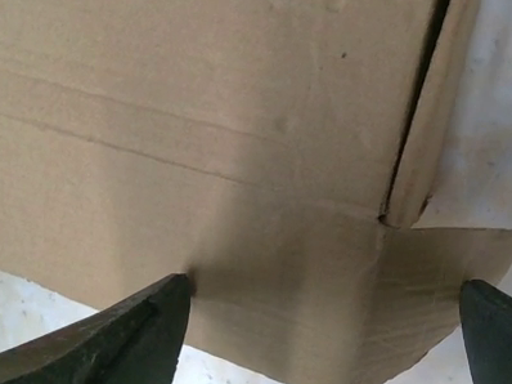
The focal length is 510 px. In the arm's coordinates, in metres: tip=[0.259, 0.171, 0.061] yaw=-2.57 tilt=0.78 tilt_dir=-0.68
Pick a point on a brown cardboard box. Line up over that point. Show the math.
Brown cardboard box: pixel (210, 92)
Going straight down, the gripper lands at: (319, 292)
Offset right in the image ≈ -0.026 m
Offset up in the image ≈ 0.056 m
Image right, in the arm's axes = (cos(yaw), sin(yaw)) = (cos(-2.57), sin(-2.57)) = (-0.841, -0.541)
Image up, in the arm's axes = (-sin(yaw), cos(yaw)) = (0.541, -0.841)
Move = offset right × image right + offset up × image up = -0.026 × (-0.841, -0.541) + 0.056 × (0.541, -0.841) = (0.052, -0.033) m
Target = tip + move = (0.259, 0.171) + (0.052, -0.033) = (0.311, 0.138) m
Distance to move = √(0.052² + (-0.033)²) = 0.062 m
Lined up before moving (within 0.02 m)? 0.062 ≥ 0.02, so no
